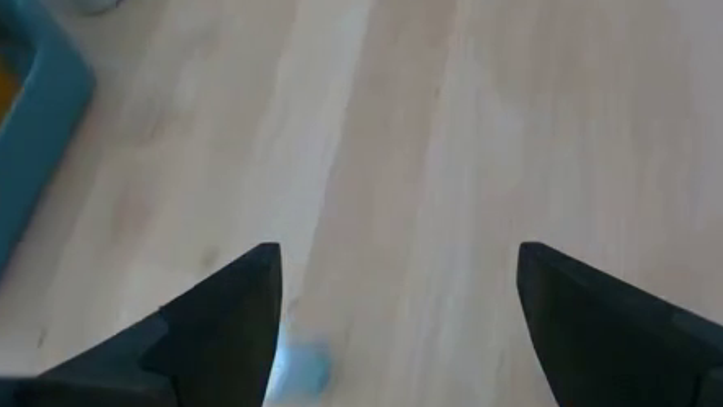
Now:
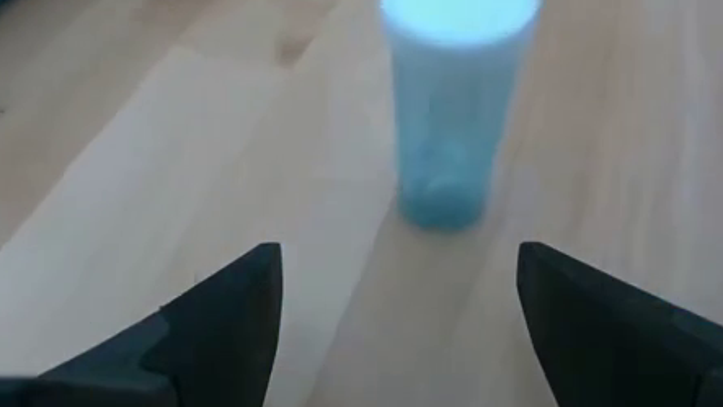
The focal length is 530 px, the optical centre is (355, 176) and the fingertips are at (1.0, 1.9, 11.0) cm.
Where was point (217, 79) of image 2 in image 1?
[170, 290]
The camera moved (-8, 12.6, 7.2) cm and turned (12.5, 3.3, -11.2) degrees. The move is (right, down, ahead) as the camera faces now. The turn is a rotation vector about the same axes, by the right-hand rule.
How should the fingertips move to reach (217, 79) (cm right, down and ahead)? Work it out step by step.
Same point in image 1: (170, 290)
Lens distortion: small
With the camera's turn undone = (170, 290) rotated by (-12.5, -3.3, 11.2) degrees = (89, 376)
Disparity in y = 376 - 79 = 297 px
Pixels from centre = 376 - 176 = 200 px
Depth = (focal length * move down - pixels from centre * move ahead) / disparity = (530 * 12.6 - 200 * 7.2) / 297 = (6678 - 1440) / 297 = 5238 / 297 = 17.6 cm
Right of the camera = (x - centre x) * depth / focal length = (217 - 355) * 17.6 / 530 = -4.6 cm
Down from the camera = (y - centre y) * depth / focal length = (79 - 176) * 17.6 / 530 = -3.2 cm
From the fingertips = (right, down, depth) - fingertips = (-4.6, -3.2, 17.6) - (1.0, 1.9, 11.0) = (-5.6, -5.1, 6.6) cm
Is that point where the fingertips would close? no
